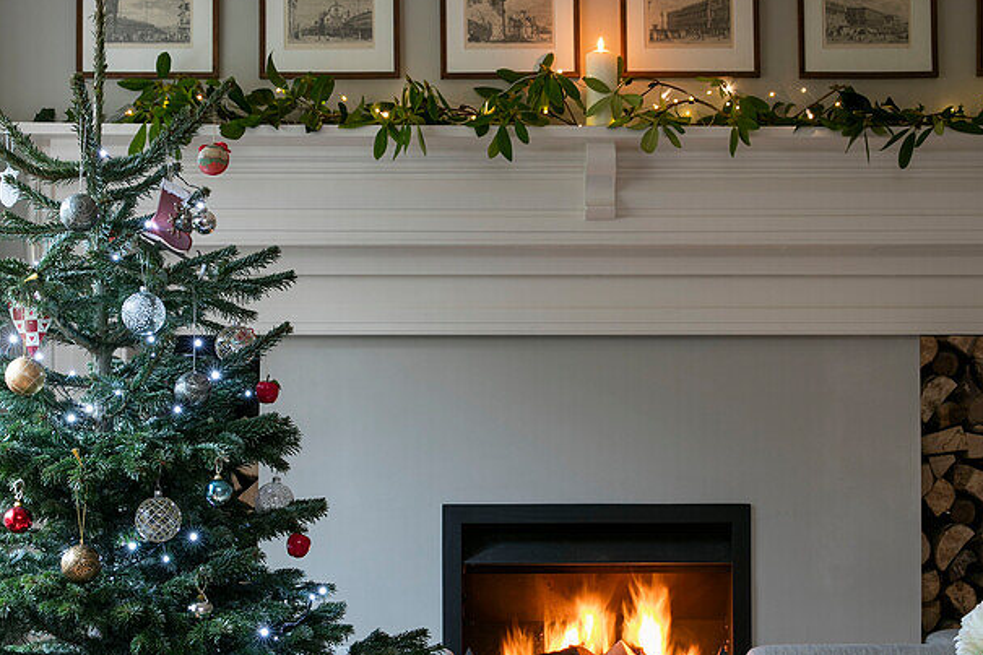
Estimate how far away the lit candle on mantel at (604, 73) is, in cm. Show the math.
Opposite edges: (601, 36), (601, 125)
Physical size ≈ 24.4 cm
Size in pixels = 125 - 36 = 89 px
Focal length ≈ 1540 px
Distance = focal length × physical size / size in pixels = 1540 × 24.4 / 89 = 422.2 cm
